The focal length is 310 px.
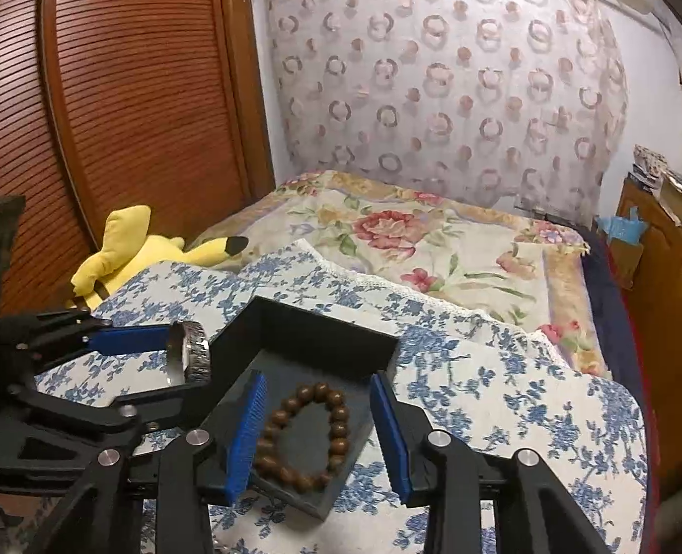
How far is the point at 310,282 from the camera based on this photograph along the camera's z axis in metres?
0.704

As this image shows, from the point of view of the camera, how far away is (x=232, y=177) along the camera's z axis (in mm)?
1196

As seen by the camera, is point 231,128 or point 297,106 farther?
point 297,106

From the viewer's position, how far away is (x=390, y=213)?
45.35 inches

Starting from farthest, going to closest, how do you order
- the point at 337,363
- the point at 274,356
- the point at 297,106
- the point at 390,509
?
the point at 297,106 → the point at 274,356 → the point at 337,363 → the point at 390,509

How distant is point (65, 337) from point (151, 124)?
3.110 feet

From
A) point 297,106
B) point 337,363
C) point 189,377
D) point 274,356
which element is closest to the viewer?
point 189,377

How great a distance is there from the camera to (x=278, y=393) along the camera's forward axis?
0.239 m

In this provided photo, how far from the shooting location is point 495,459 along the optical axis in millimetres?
69

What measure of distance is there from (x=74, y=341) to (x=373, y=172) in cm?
207.0

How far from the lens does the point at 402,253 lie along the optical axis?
92.1 centimetres

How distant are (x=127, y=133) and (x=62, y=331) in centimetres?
88.6

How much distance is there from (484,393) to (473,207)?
1111mm

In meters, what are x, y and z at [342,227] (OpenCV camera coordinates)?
(0.008, -0.171, 1.060)

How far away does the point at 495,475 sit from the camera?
0.063 meters

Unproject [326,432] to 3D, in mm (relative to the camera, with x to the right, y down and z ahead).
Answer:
(-10, 117, 209)

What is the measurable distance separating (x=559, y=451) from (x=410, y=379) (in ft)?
0.500

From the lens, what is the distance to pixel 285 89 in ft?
6.132

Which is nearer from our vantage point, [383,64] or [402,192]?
[402,192]

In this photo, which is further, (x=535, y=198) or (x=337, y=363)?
(x=535, y=198)

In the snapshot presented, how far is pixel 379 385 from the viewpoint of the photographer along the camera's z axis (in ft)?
0.350

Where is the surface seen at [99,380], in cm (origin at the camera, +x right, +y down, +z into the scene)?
(-26.2, 10.7, 24.2)

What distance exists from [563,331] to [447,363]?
59.3cm
